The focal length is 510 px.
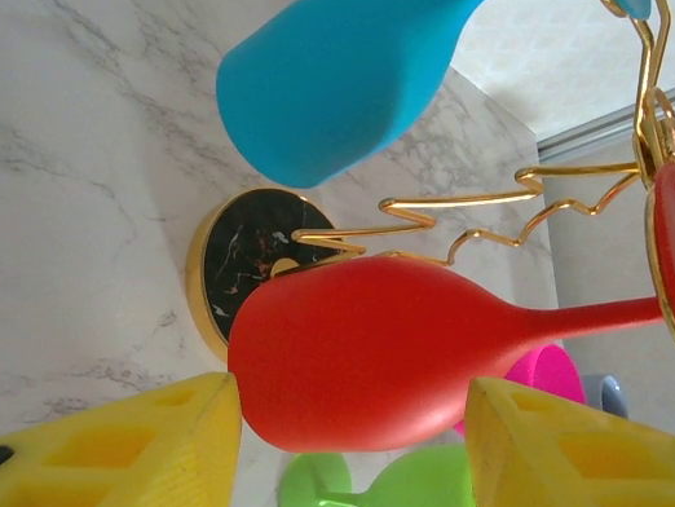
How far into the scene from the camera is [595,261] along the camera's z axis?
82.2cm

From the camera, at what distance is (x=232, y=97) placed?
23.0cm

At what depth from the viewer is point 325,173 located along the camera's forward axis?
0.814 feet

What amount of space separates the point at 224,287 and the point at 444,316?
228mm

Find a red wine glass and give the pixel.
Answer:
(365, 349)

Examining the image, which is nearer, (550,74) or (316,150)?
(316,150)

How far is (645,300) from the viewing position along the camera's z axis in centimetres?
13.6

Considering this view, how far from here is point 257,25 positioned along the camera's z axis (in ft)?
1.556

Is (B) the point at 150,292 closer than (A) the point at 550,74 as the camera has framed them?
Yes

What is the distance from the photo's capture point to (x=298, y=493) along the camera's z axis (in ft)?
1.269

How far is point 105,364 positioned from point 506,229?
0.581m

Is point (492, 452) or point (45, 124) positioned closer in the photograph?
point (492, 452)

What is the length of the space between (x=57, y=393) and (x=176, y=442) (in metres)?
0.272

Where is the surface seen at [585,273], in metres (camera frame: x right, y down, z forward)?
(0.412, 0.033, 0.829)

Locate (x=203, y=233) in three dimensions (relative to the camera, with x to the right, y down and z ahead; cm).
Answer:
(-9.6, -1.4, 36.5)

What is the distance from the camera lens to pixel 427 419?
0.173m

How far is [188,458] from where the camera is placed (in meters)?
0.069

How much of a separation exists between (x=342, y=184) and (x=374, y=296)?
13.36 inches
